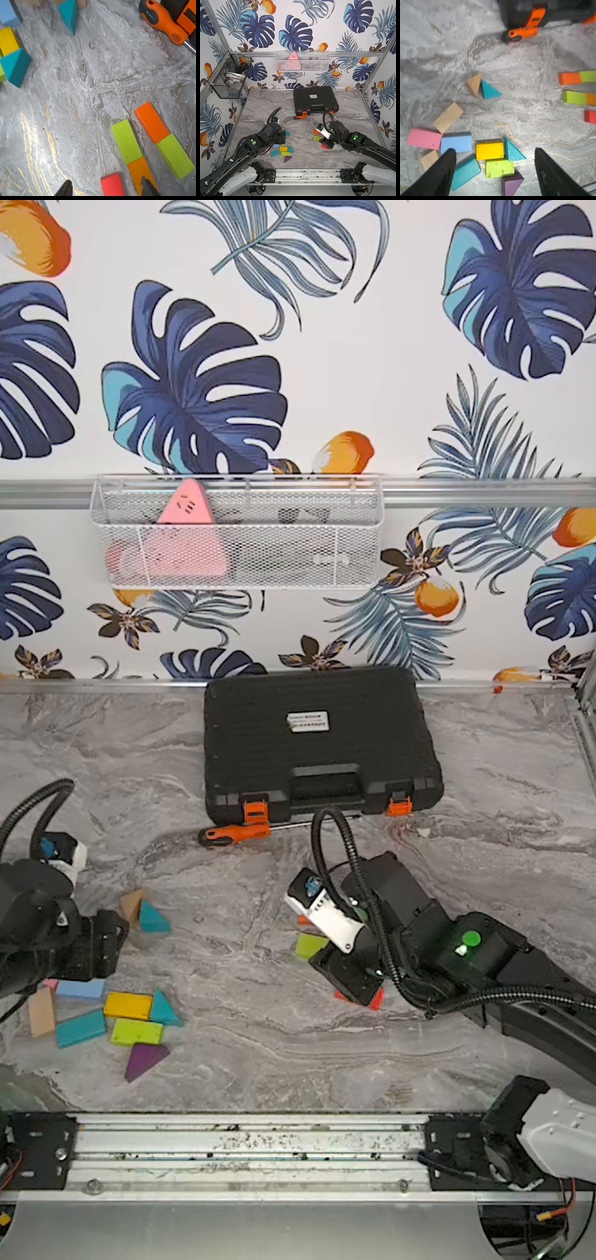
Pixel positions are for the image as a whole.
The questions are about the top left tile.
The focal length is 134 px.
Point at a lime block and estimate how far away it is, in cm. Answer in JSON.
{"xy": [175, 156], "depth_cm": 20.8}
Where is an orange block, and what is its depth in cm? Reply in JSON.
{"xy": [151, 121], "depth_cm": 21.8}
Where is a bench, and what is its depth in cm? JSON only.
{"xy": [68, 98], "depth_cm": 23.3}
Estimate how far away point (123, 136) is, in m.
0.211
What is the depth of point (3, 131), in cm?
21.7
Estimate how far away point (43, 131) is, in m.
0.220
